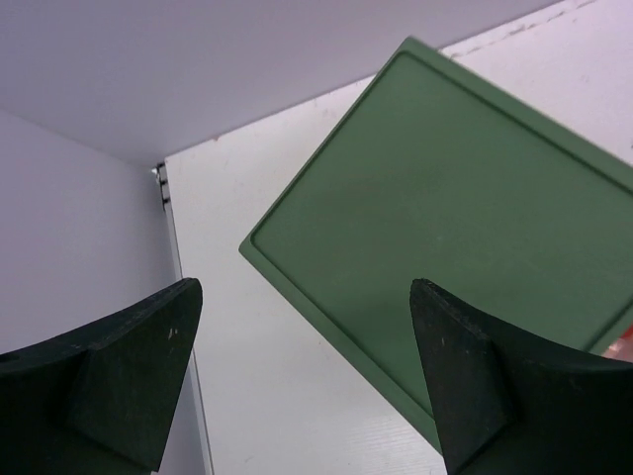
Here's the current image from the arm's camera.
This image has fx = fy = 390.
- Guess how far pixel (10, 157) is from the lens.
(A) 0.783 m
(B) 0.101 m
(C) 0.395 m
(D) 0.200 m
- (C)
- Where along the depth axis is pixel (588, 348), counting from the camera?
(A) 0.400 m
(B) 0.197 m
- (B)
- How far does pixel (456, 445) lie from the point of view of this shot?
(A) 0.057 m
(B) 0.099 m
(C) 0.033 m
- (B)
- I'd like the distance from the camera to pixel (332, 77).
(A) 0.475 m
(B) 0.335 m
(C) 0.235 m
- (A)
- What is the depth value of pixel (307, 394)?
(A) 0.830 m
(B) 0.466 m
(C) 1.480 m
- (B)
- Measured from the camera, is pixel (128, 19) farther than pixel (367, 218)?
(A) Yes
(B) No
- (A)
